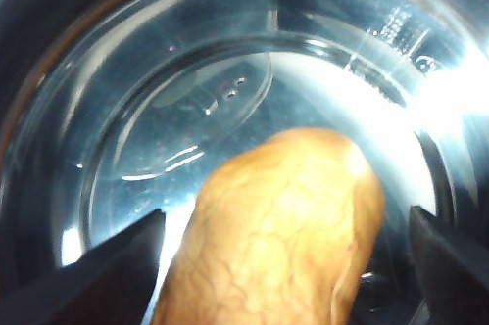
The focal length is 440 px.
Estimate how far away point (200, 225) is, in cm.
10.3
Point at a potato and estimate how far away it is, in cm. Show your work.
Pixel: (263, 278)
Endpoints: (189, 225), (359, 279)
Size in pixels = √((359 - 189)² + (279 - 225)²) = 178 px
Actual size ≈ 4.2 cm
Depth = focal length × actual size / size in pixels = 440 × 4.2 / 178 = 10.4 cm
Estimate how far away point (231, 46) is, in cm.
17.4
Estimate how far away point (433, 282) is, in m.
0.109
